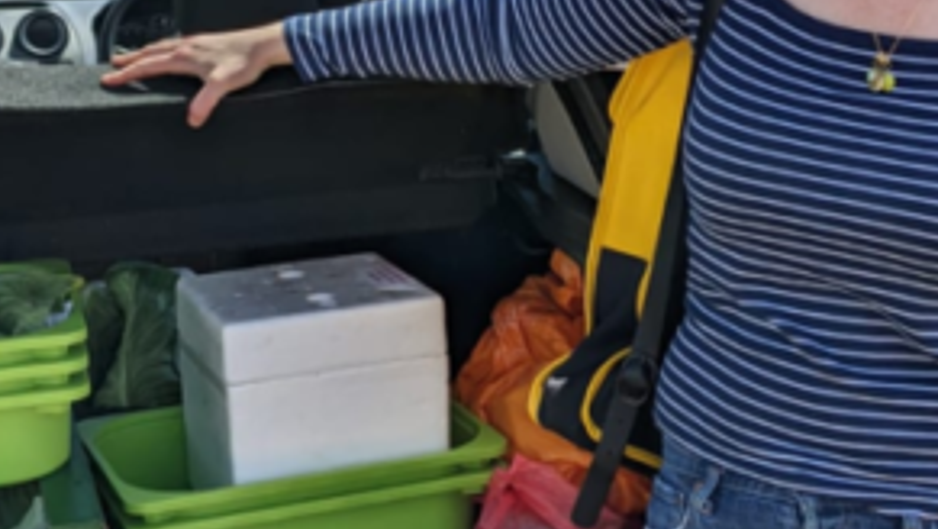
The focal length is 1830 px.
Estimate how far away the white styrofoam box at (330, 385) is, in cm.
225.6
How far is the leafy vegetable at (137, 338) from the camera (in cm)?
272.5
